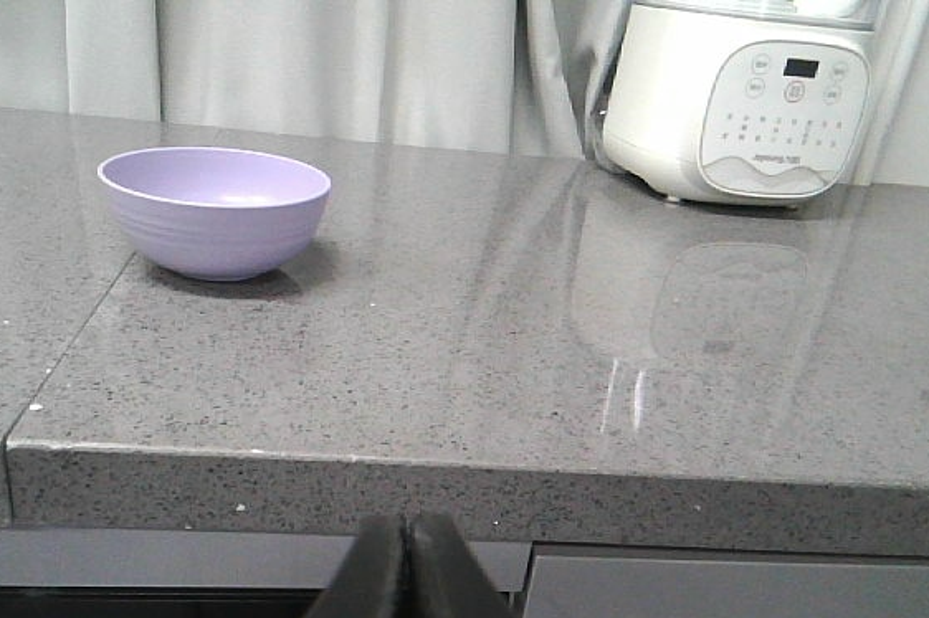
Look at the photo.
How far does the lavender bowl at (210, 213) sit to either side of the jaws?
left by 10.3 centimetres

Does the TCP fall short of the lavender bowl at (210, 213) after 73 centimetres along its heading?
no

